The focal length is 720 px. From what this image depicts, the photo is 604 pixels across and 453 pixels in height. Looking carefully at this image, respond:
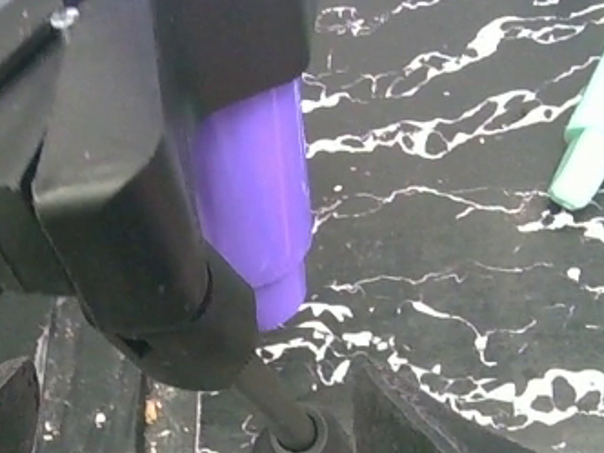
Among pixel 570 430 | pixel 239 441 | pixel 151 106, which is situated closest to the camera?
pixel 151 106

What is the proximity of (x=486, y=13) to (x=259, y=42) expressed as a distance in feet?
1.263

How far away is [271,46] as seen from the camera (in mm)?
114

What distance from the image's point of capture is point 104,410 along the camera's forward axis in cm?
39.0

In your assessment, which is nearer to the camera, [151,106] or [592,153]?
[151,106]

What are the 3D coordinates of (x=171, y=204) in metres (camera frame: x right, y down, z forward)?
(-0.013, -0.002, 0.073)

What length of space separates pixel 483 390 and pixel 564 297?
6.2 centimetres

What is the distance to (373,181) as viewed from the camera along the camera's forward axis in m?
0.424

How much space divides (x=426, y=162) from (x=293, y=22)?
31.6 cm

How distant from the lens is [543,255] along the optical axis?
38.4 centimetres

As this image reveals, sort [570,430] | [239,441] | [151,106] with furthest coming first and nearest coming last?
[239,441], [570,430], [151,106]

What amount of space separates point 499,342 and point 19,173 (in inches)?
12.88

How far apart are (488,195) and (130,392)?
22.6cm

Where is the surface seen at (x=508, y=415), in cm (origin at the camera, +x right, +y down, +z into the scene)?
(9.7, 9.0, 35.0)

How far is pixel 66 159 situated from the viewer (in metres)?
0.069

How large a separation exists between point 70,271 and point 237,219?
64 mm

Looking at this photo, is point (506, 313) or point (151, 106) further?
point (506, 313)

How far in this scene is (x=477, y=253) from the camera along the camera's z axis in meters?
0.391

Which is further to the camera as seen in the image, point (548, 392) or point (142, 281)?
point (548, 392)

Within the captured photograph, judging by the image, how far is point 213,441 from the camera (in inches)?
14.50

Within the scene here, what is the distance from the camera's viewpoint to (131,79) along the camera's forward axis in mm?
75

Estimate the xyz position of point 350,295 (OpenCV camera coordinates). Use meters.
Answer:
(0.025, 0.038, 0.393)

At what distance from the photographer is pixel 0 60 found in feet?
0.266
